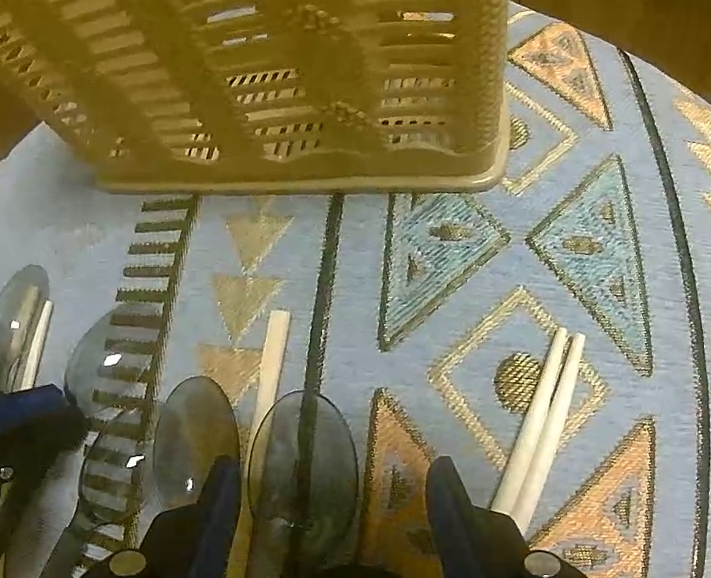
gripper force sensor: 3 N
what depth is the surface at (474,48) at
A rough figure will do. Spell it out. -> twelve centimetres
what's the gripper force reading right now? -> 3 N
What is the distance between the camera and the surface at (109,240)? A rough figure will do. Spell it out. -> twenty centimetres
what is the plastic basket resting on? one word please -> tablecloth
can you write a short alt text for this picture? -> clear dark spoons and pale chopsticks lie on a patterned blue cloth in front of a yellowish plastic basket.
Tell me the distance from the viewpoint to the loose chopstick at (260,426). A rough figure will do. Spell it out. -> fifteen centimetres
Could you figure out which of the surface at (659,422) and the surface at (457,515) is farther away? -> the surface at (659,422)
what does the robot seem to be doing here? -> it seems to be sorting or picking up utensils laid out near a basket.
